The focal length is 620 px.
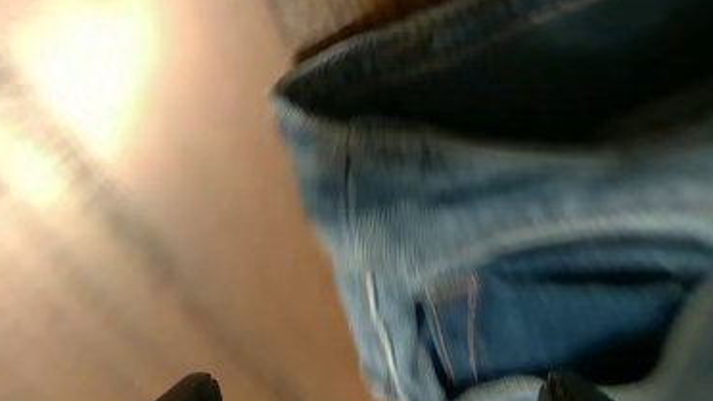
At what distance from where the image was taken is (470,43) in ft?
0.38

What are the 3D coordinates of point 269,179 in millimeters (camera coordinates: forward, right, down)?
(137, -19, -5)

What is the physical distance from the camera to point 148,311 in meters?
0.16

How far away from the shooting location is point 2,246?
0.14 m

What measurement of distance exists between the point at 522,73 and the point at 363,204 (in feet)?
0.14

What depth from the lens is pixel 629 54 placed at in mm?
115

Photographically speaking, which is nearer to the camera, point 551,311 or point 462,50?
point 462,50

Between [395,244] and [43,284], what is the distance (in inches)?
3.34

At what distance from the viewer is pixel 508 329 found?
14.8cm

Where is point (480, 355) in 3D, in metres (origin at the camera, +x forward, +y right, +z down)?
(0.153, 0.031, 0.038)

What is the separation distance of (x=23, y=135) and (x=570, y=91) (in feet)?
0.36

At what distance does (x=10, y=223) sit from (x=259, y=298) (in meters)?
0.06

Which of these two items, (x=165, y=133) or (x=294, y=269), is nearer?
(x=165, y=133)

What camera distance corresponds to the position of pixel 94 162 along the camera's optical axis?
0.434 feet

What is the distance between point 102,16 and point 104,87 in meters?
0.01

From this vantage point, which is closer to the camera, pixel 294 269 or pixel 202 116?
pixel 202 116

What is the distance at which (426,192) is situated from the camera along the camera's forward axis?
0.418ft

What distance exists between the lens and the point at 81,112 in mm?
126

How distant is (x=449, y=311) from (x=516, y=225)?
29 millimetres

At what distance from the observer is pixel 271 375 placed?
0.565ft

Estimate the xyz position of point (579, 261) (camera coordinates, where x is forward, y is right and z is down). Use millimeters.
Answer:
(136, 50, 14)
